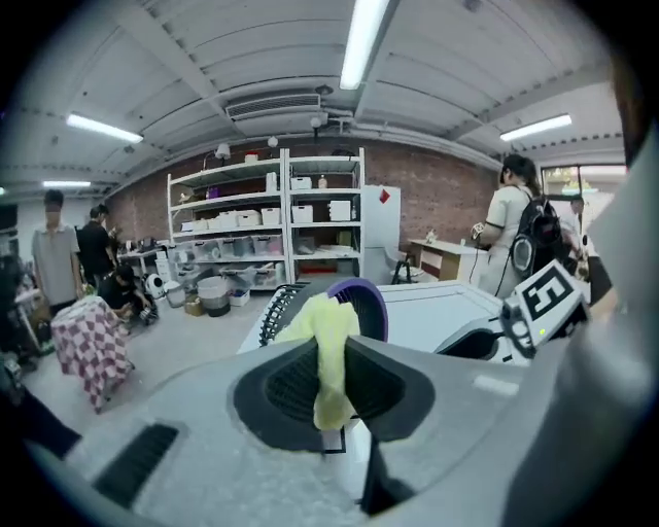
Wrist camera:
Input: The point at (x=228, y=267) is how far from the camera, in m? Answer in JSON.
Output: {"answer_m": 2.046}
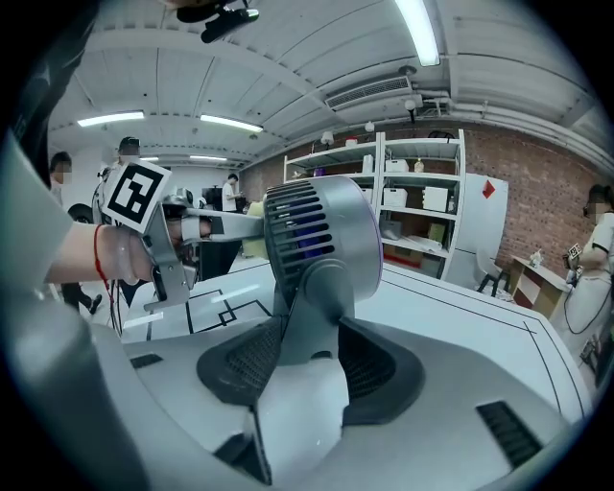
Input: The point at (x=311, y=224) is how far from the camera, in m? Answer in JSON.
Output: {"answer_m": 0.102}
